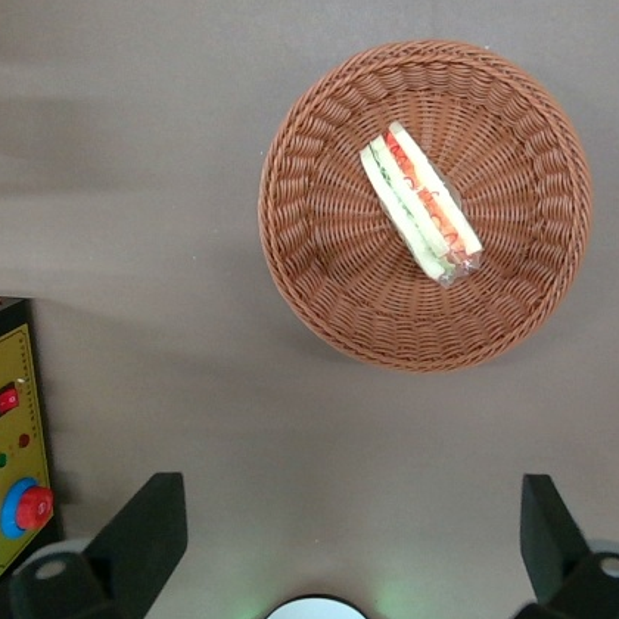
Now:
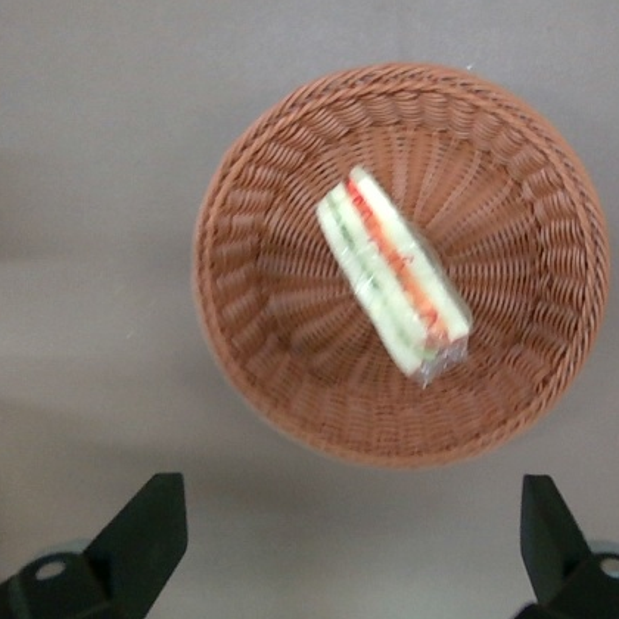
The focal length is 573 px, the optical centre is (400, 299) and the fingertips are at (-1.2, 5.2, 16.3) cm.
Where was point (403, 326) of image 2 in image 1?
[430, 243]
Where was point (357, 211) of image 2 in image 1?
[394, 156]
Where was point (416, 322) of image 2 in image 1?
[441, 240]
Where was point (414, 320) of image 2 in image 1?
[440, 238]
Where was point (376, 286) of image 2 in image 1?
[409, 213]
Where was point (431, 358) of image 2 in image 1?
[452, 268]
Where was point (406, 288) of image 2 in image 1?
[433, 214]
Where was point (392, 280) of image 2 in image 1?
[422, 209]
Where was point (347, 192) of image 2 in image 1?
[386, 142]
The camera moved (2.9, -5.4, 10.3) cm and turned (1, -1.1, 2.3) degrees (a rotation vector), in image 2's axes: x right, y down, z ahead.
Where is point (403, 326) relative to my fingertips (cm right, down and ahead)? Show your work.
In image 1: (430, 243)
Lens distortion: small
Without the rotation = (430, 243) rotated by (-1, 1.1, -2.3) degrees = (439, 252)
Parallax in y = 252 − 326 = -74 px
Pixels from centre = 252 − 299 = -47 px
Depth = (focal length × move down − pixels from centre × move ahead) / parallax = (573 × (-5.4) − (-47) × 10.3) / (-74) = (-3094.2 − (-484.1)) / (-74) = -2610.1 / (-74) = 35.3 cm
Right of the camera = (x − centre x) × depth / focal length = (403 − 400) × 35.3 / 573 = 0.2 cm
Down from the camera = (y − centre y) × depth / focal length = (326 − 299) × 35.3 / 573 = 1.7 cm
Offset = (right, down, depth) − fingertips = (0.2, 1.7, 35.3) − (-1.2, 5.2, 16.3) = (1.4, -3.5, 19.0) cm
Between the fingers? no
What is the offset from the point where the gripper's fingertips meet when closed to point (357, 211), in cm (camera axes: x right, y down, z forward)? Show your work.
In image 1: (394, 156)
Lens distortion: small
Without the rotation = (394, 156) rotated by (-1, 1.1, -2.3) degrees = (399, 167)
Parallax in y = 167 − 211 = -44 px
Pixels from centre = 167 − 299 = -132 px
Depth = (focal length × move down − pixels from centre × move ahead) / parallax = (573 × (-5.4) − (-132) × 10.3) / (-44) = (-3094.2 − (-1359.6)) / (-44) = -1734.6 / (-44) = 39.4 cm
Right of the camera = (x − centre x) × depth / focal length = (357 − 400) × 39.4 / 573 = -3.0 cm
Down from the camera = (y − centre y) × depth / focal length = (211 − 299) × 39.4 / 573 = -6.1 cm
Offset = (right, down, depth) − fingertips = (-3.0, -6.1, 39.4) − (-1.2, 5.2, 16.3) = (-1.8, -11.3, 23.1) cm
Between the fingers? no
